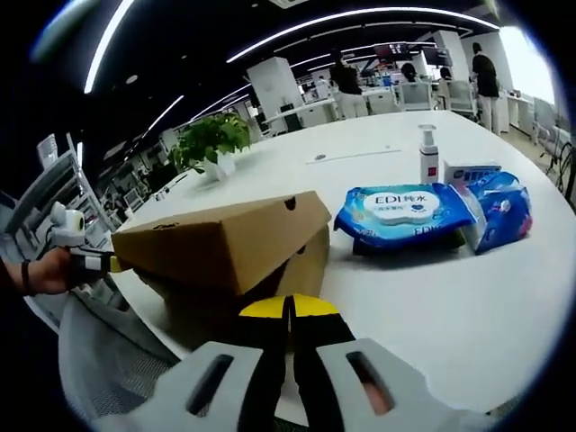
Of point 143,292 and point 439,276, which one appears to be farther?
point 143,292

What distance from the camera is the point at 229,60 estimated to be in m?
3.224

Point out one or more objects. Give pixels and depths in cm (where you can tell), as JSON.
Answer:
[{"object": "raised lid", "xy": [216, 238]}, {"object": "wet wipes pack", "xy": [410, 211], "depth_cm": 19.6}, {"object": "pump bottle", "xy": [427, 155], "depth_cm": 21.5}]

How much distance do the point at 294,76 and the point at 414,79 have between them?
4.894 m

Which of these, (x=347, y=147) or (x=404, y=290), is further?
(x=347, y=147)

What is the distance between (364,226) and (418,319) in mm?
124

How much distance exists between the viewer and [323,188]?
40.6 centimetres

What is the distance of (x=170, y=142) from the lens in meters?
5.128

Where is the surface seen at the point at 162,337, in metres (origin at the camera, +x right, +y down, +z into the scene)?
(-0.205, 0.203, 0.205)

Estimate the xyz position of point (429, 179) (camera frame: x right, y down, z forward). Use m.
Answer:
(0.220, -0.052, 0.234)

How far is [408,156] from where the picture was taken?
1.285 feet

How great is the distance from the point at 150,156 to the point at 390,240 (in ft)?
22.616

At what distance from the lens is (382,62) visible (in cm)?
389.9

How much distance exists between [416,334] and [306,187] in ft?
1.211

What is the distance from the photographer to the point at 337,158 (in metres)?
0.518

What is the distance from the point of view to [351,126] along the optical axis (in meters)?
0.786

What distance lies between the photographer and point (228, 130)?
67.0 centimetres

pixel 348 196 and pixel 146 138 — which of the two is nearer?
pixel 348 196
